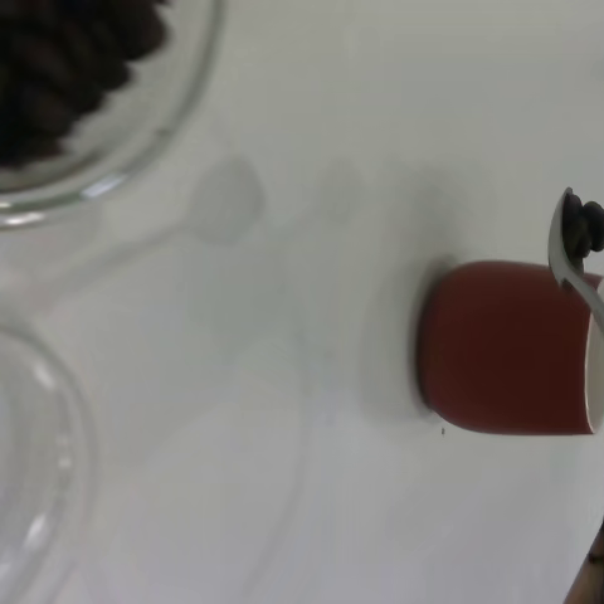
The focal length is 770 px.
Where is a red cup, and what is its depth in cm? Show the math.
Location: (515, 359)
Opposite edges: (515, 263), (515, 433)
Span in pixels = 433 - 263 = 170 px
Physical span ≈ 8.5 cm
Depth = focal length · physical span / span in pixels = 770 · 8.5 / 170 = 38.5 cm
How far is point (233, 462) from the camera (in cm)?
26.8
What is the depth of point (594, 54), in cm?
74.9
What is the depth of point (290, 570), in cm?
30.5
